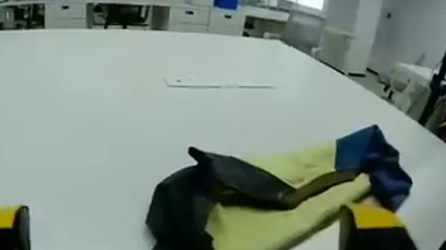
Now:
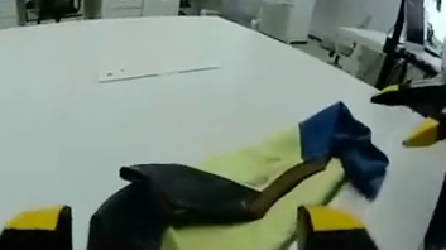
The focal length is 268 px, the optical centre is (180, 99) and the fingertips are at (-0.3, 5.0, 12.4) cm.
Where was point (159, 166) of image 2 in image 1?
[217, 155]
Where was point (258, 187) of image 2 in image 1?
[294, 185]
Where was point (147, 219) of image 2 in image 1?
[202, 192]
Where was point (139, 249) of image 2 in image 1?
[196, 211]
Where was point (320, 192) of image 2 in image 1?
[346, 198]
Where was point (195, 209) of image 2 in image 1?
[241, 192]
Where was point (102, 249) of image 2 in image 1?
[164, 208]
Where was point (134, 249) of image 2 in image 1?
[190, 208]
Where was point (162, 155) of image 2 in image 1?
[218, 149]
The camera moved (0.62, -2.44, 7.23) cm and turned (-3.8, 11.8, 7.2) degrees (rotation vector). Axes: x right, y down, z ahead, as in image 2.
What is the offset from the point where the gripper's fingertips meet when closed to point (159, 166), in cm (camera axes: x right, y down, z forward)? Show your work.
In image 1: (217, 155)
Lens distortion: small
With the camera's turn undone = (217, 155) rotated by (3.8, -11.8, -7.2) degrees = (167, 135)
Parallax in y = 135 - 166 = -31 px
Pixels from centre = 135 - 99 = 36 px
Depth = (focal length * move down - pixels from centre * move ahead) / parallax = (268 * (-2.44) - 36 * 7.23) / (-31) = (-653.92 - 260.28) / (-31) = -914.2 / (-31) = 29.5 cm
Right of the camera ~ -2.4 cm
Down from the camera ~ 7.5 cm
From the fingertips = (right, down, depth) - fingertips = (-2.4, 7.5, 29.5) - (-0.3, 5.0, 12.4) = (-2.1, 2.5, 17.1) cm
Would closing now pinch that exact spot? no
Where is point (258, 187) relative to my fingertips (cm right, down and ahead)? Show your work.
In image 1: (294, 185)
Lens distortion: noticeable, but triangulation still works here
With the camera's turn undone = (294, 185) rotated by (3.8, -11.8, -7.2) degrees = (240, 151)
Parallax in y = 151 - 187 = -36 px
Pixels from centre = 151 - 99 = 52 px
Depth = (focal length * move down - pixels from centre * move ahead) / parallax = (268 * (-2.44) - 52 * 7.23) / (-36) = (-653.92 - 375.96) / (-36) = -1029.88 / (-36) = 28.6 cm
Right of the camera ~ 8.9 cm
Down from the camera ~ 10.1 cm
From the fingertips = (right, down, depth) - fingertips = (8.9, 10.1, 28.6) - (-0.3, 5.0, 12.4) = (9.2, 5.1, 16.2) cm
Would closing now pinch that exact spot? no
